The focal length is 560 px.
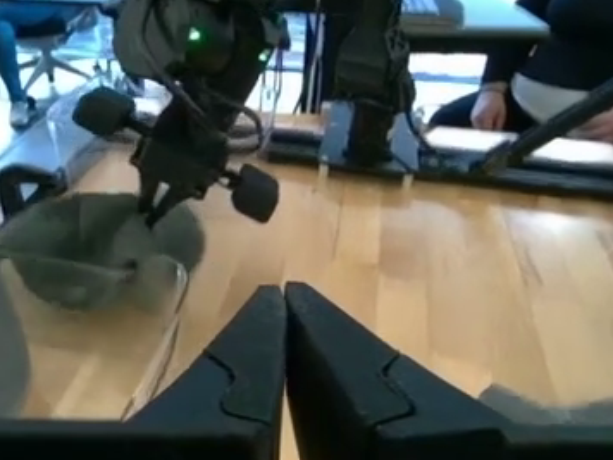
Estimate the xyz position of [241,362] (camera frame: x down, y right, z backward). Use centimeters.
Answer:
(1.7, -0.9, -7.2)

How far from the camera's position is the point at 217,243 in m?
0.607

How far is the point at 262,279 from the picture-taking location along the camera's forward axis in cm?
56.4

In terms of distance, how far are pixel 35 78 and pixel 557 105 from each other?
2.633m

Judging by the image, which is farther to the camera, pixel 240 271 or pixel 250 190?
pixel 240 271

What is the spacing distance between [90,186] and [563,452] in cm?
68.7

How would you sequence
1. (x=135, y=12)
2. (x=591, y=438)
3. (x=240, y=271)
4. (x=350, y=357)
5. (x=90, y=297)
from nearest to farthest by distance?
(x=591, y=438)
(x=350, y=357)
(x=135, y=12)
(x=90, y=297)
(x=240, y=271)

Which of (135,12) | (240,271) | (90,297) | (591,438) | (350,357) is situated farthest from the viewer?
(240,271)

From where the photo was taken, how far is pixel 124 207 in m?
0.509

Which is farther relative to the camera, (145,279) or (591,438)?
(145,279)

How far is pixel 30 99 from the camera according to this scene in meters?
2.876

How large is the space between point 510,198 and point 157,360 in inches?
19.30

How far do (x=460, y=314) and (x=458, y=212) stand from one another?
18.4 centimetres

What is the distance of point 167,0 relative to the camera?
37.5 cm

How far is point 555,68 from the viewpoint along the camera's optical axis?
4.468 feet

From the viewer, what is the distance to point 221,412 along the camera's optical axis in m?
0.060

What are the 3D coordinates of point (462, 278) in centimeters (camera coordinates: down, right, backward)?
(4.8, 15.4, -59.6)

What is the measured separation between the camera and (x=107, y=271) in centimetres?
45.5

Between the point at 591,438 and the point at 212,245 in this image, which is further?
the point at 212,245

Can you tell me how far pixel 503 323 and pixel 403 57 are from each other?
323mm

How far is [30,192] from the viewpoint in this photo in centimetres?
64.2

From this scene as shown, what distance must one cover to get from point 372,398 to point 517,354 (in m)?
0.490

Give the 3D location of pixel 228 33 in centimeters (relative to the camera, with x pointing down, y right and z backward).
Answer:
(-14.3, -5.8, -39.9)
